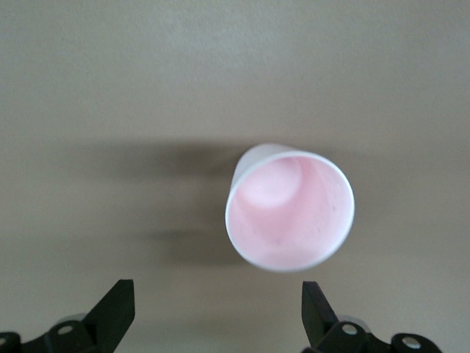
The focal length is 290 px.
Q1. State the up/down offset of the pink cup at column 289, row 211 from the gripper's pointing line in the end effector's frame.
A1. 1.2 inches up

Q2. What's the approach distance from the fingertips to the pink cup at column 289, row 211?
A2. 3.0 inches

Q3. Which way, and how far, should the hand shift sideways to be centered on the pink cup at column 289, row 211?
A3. 2.1 inches right

